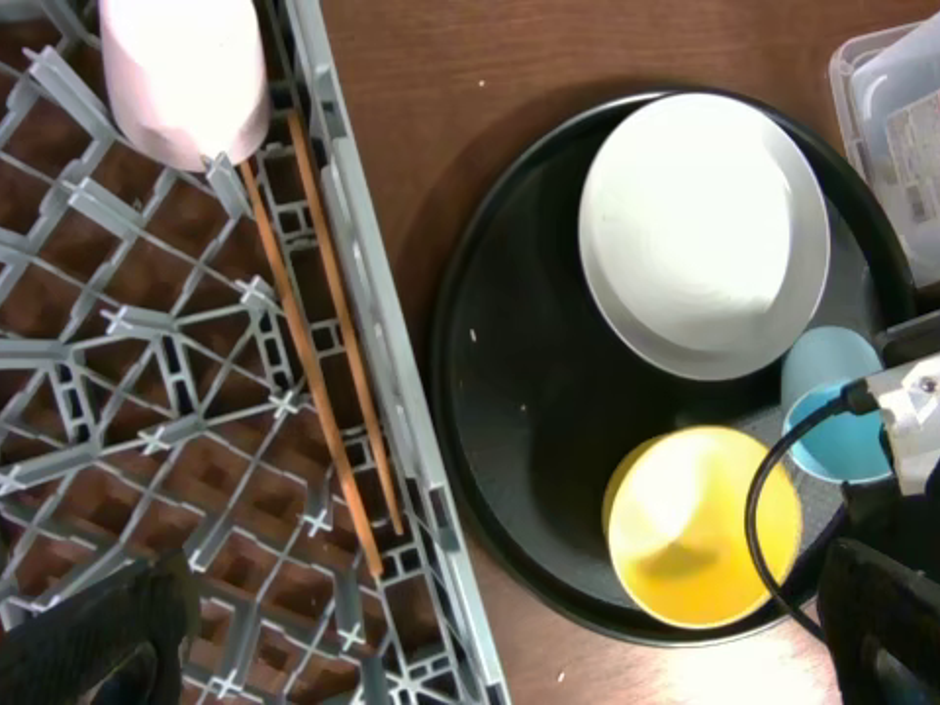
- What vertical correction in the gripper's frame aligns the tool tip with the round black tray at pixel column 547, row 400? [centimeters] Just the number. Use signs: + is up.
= -13.1
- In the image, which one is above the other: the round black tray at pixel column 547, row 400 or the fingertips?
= the round black tray at pixel column 547, row 400
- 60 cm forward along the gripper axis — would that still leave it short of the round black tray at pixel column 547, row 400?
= nope
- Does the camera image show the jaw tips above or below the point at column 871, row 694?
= above
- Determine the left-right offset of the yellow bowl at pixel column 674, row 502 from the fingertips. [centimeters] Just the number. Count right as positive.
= 10.2
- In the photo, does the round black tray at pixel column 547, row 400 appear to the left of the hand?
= nope
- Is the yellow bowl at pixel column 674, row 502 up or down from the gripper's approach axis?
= down
